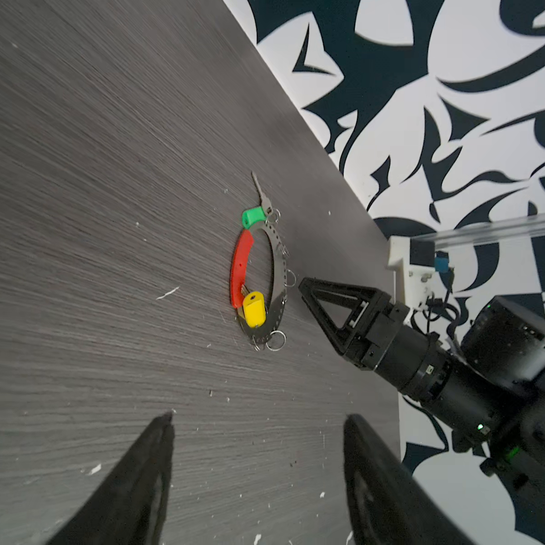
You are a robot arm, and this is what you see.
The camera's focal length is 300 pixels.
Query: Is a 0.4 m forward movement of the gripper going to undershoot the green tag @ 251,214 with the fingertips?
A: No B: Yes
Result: A: No
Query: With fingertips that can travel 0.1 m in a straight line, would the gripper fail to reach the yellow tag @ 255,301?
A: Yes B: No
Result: A: Yes
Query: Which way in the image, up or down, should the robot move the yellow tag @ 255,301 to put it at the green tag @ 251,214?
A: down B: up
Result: B: up
